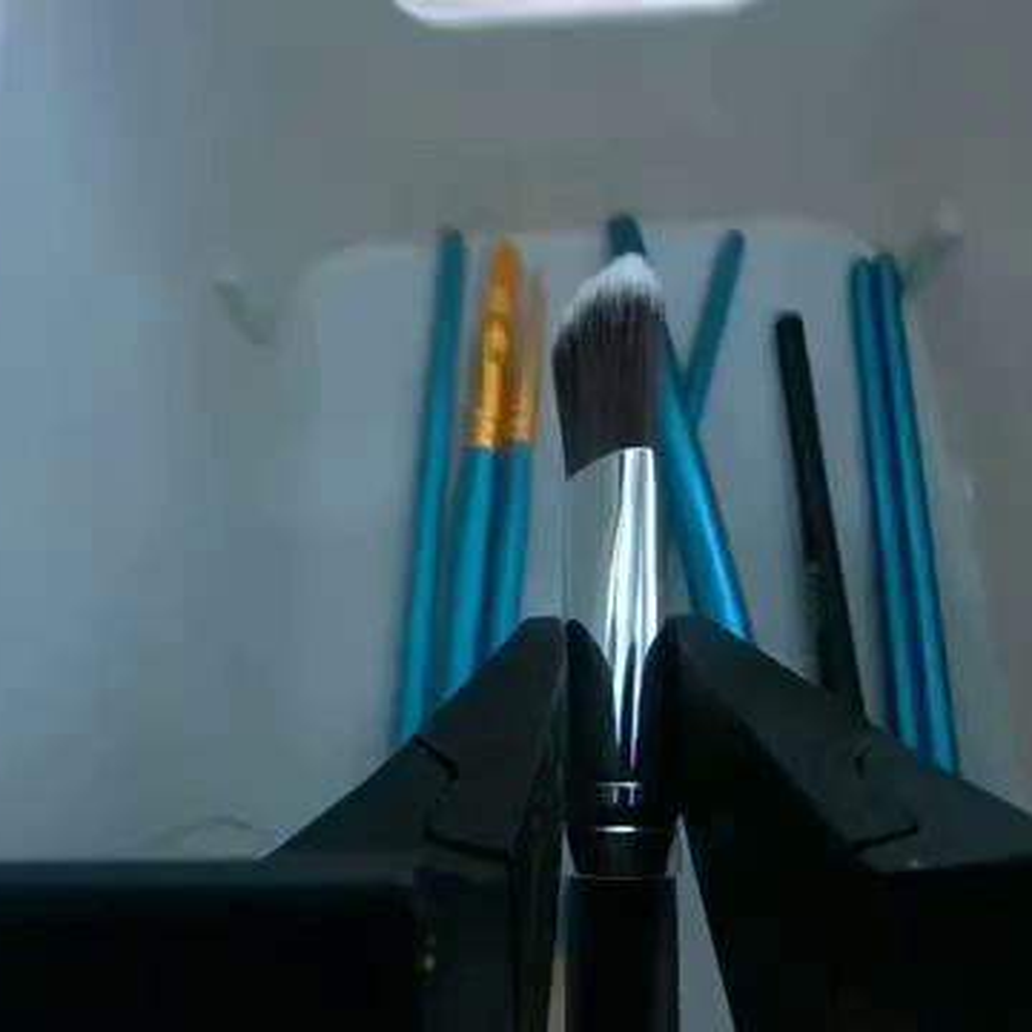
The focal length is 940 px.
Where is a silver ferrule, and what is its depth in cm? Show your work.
Position in the image: (612, 503)
Edge pixels: (606, 458), (620, 853)
Size in pixels = √((620 − 606)² + (853 − 458)²) = 395 px
Physical size ≈ 4.2 cm
Depth = focal length × physical size / size in pixels = 940 × 4.2 / 395 = 10.0 cm
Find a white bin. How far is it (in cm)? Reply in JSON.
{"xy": [236, 147], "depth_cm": 15.4}
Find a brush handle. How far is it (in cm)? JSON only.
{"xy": [451, 253], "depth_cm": 18.4}
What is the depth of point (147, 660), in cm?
15.7
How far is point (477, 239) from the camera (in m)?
0.19
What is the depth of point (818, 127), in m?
0.16
